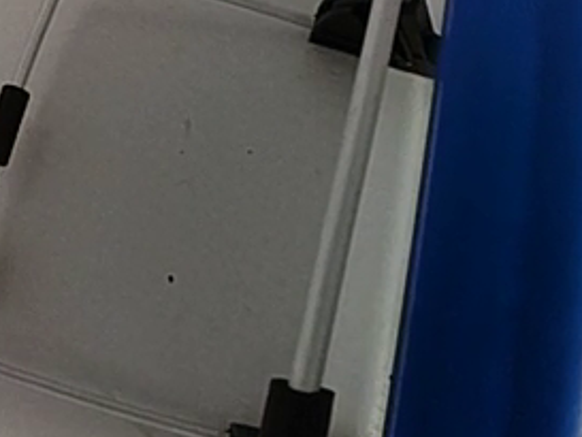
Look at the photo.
The segment joining the surface at (342,340) and the surface at (18,122) has a length of 13.7 centimetres.
The real-world distance between the surface at (218,79) and the surface at (67,433) is approximately 13.7 centimetres.
The camera's distance to the surface at (342,340) comes out to 24.4 centimetres.
In camera coordinates, the surface at (54,288) has a depth of 23.8 centimetres.
The camera's distance to the surface at (218,79) is greater than its distance to the surface at (67,433) by 4.5 centimetres.
The camera sees the surface at (393,167) at a depth of 26.3 centimetres.
The surface at (18,122) lies at roughly 24.4 centimetres from the camera.
The distance between the lens and the surface at (22,146) is 25.2 centimetres.
